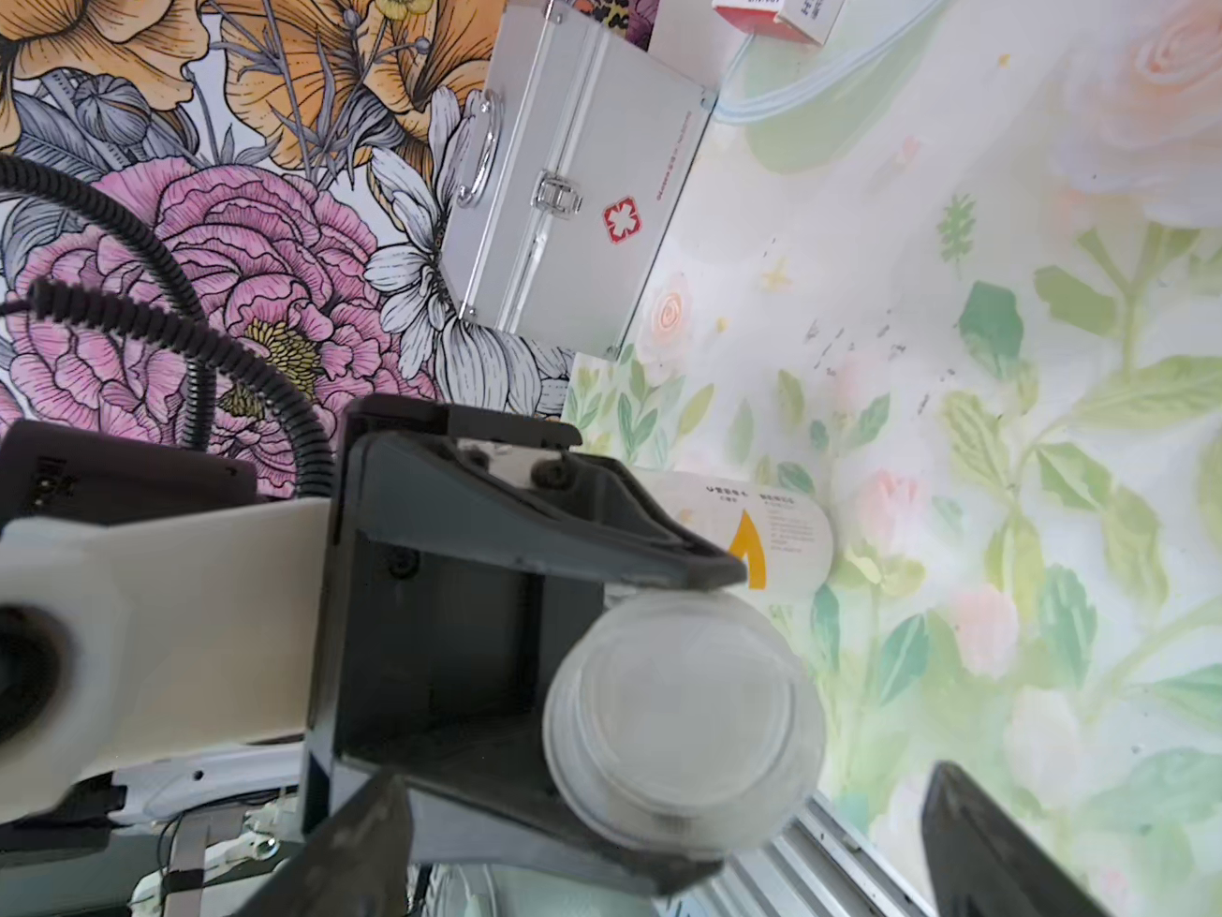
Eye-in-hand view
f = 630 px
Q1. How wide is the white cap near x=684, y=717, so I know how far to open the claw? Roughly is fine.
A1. Approx. 44 mm.

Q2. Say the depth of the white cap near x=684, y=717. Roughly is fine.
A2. Approx. 99 mm.

